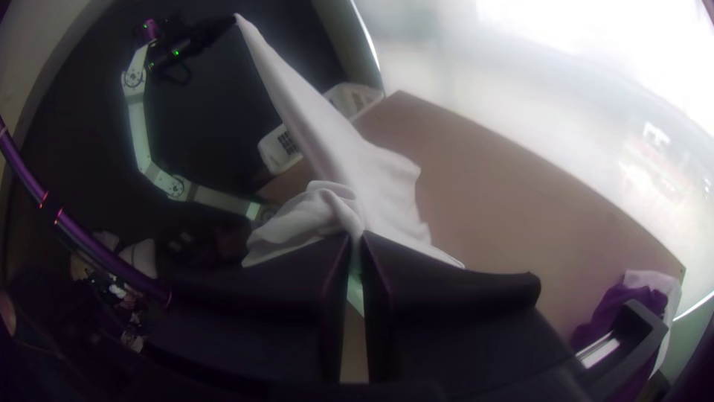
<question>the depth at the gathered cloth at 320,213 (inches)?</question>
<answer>Around 4.0 in.</answer>
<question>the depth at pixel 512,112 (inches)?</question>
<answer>Around 27.9 in.</answer>
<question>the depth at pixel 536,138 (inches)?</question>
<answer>Around 26.5 in.</answer>
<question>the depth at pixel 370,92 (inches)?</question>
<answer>Around 42.1 in.</answer>
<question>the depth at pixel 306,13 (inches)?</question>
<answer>Around 60.3 in.</answer>
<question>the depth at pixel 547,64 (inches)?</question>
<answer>Around 19.2 in.</answer>
